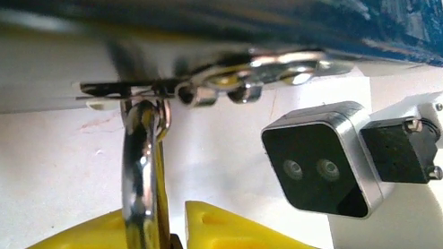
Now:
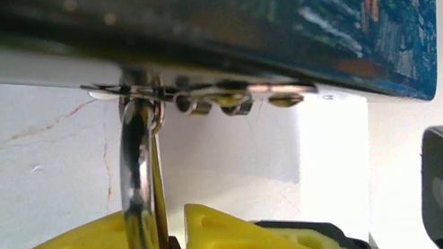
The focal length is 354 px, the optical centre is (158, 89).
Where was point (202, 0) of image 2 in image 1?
moved
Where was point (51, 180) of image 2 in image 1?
[109, 162]
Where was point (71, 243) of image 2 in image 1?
on the gripper
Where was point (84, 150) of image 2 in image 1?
hidden
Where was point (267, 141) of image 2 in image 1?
hidden
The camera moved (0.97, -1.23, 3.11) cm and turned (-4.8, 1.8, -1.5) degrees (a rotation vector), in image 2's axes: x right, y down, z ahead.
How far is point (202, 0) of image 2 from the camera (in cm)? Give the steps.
Match in image 1: it moved, so can't triangulate
Estimated depth ≈ 4.8 cm
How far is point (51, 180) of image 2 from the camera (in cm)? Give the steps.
Match in image 1: (109, 162)
Lens distortion: small
With the camera's turn undone = (109, 162) rotated by (4.8, -1.8, 1.5) degrees = (97, 130)
Parallax in y = 130 − 180 = -50 px
Pixels from centre = 130 − 89 = 41 px
Depth = (focal length × move down − pixels from centre × move ahead) / parallax = (354 × (-1.23) − 41 × 3.11) / (-50) = (-435.42 − 127.51) / (-50) = -562.93 / (-50) = 11.3 cm
